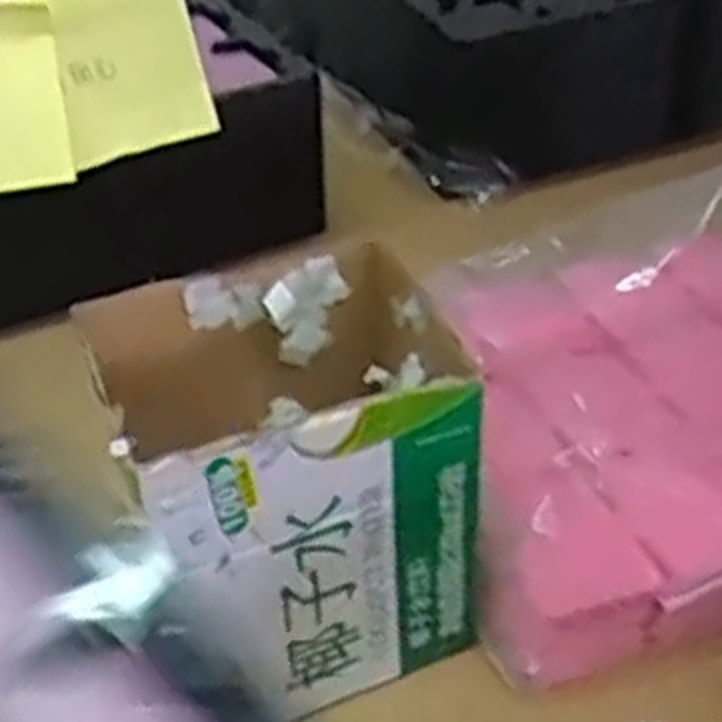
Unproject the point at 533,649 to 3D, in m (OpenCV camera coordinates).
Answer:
(0.096, 0.161, 0.711)

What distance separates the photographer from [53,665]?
365 millimetres

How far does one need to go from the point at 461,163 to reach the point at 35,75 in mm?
711

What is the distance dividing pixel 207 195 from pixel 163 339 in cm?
41.1

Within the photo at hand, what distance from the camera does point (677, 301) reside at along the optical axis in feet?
3.068

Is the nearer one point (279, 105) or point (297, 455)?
point (297, 455)

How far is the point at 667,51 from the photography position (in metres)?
1.257

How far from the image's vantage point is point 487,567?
2.315ft

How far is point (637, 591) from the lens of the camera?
2.302ft

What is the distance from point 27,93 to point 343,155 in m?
0.832

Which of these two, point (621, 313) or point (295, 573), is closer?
point (295, 573)

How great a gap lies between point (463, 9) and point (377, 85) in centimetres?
14.3

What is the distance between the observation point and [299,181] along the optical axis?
110.1 centimetres

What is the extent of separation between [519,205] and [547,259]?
6.89 inches

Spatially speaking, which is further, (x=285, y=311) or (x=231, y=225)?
(x=231, y=225)

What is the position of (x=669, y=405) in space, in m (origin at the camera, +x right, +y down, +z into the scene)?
(0.204, 0.029, 0.848)

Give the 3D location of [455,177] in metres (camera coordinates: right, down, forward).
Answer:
(0.087, -0.171, 1.180)

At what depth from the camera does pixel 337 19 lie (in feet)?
4.206

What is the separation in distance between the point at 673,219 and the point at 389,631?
488 millimetres

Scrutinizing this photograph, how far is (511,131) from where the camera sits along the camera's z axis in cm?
118.7

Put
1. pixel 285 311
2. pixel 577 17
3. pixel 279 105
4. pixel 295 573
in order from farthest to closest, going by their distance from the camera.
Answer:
pixel 577 17, pixel 279 105, pixel 285 311, pixel 295 573

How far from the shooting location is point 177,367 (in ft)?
2.362

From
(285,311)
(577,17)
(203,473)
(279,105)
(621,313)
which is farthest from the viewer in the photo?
(577,17)
